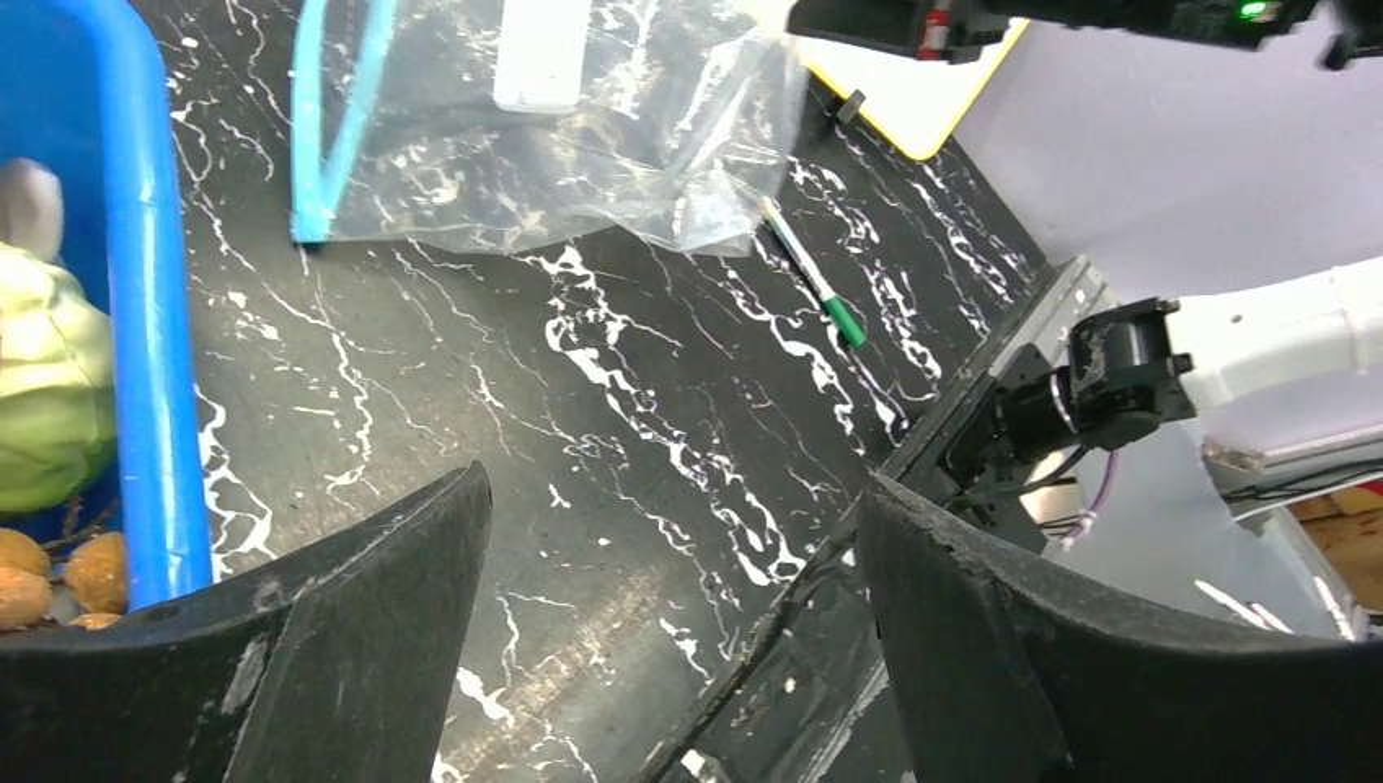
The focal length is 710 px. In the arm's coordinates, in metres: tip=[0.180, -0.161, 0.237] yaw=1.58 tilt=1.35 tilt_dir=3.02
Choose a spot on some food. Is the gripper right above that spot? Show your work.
Food: at (98, 570)
Spot straight below the gripper: (428, 618)
Gap right in the image: about -0.115 m
Gap up in the image: about -0.005 m, after correcting for the viewing angle (in raw pixels, the point is above the landing spot)
Image right, in the arm's axes = (cos(yaw), sin(yaw)) = (cos(1.58), sin(1.58)) = (-0.009, 1.000)
Image up, in the arm's axes = (-sin(yaw), cos(yaw)) = (-1.000, -0.009)
Move = gap right * image right + gap up * image up = -0.115 * (-0.009, 1.000) + (-0.005) * (-1.000, -0.009) = (0.006, -0.115) m
Target = tip + move = (0.180, -0.161) + (0.006, -0.115) = (0.186, -0.276) m
Length of the move = sqrt(0.006^2 + (-0.115)^2) = 0.115 m
Lined up (within 0.02 m)? 0.115 >= 0.02, so no
